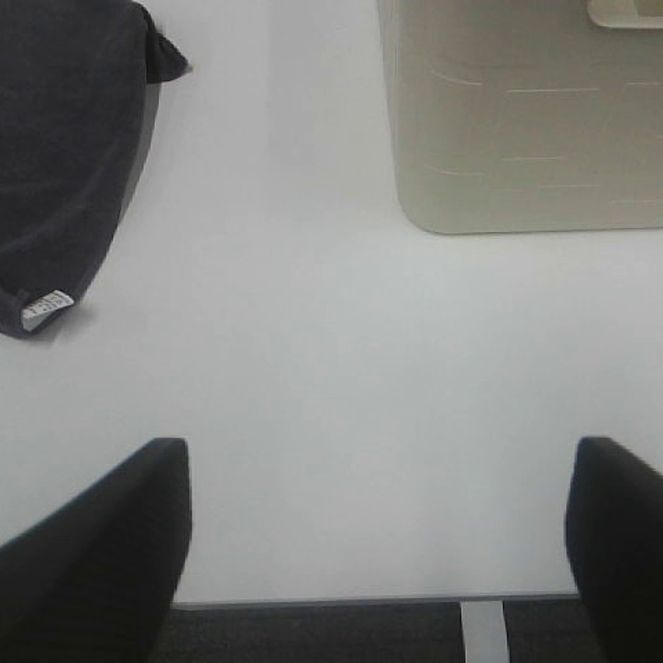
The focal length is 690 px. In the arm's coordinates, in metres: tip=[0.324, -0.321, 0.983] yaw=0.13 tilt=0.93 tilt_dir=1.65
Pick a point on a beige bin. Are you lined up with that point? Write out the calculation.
Beige bin: at (560, 125)
Going straight down, the gripper lands at: (331, 652)
Offset right in the image ≈ 0.106 m
Offset up in the image ≈ 0.234 m
Image right, in the arm's axes = (cos(yaw), sin(yaw)) = (cos(0.13), sin(0.13)) = (0.992, 0.130)
Image up, in the arm's axes = (-sin(yaw), cos(yaw)) = (-0.130, 0.992)
Move = offset right × image right + offset up × image up = 0.106 × (0.992, 0.130) + 0.234 × (-0.130, 0.992) = (0.075, 0.246) m
Target = tip + move = (0.324, -0.321) + (0.075, 0.246) = (0.399, -0.075) m
Length of the move = √(0.075² + 0.246²) = 0.257 m
Lined up (within 0.02 m)? 0.257 ≥ 0.02, so no
